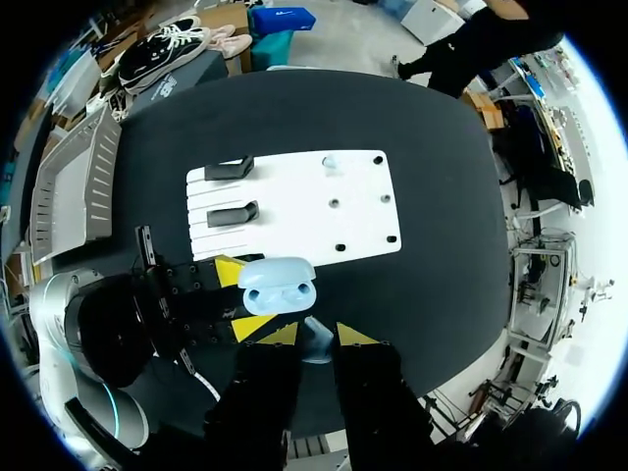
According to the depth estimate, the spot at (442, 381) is 353 millimeters from the camera.
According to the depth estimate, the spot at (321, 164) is 274 millimeters from the camera.
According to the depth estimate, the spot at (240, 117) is 256 millimeters from the camera.
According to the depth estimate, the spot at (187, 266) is 124 millimeters from the camera.
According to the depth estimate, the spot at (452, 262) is 334 millimeters from the camera.
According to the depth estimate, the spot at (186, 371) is 133 millimeters from the camera.
